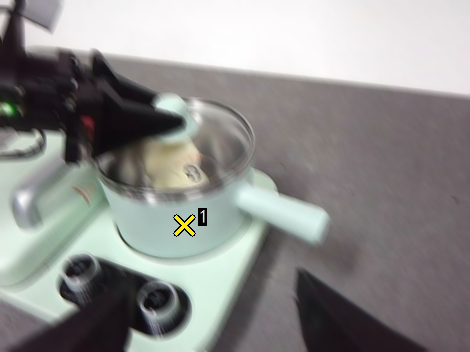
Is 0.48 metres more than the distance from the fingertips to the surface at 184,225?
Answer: yes
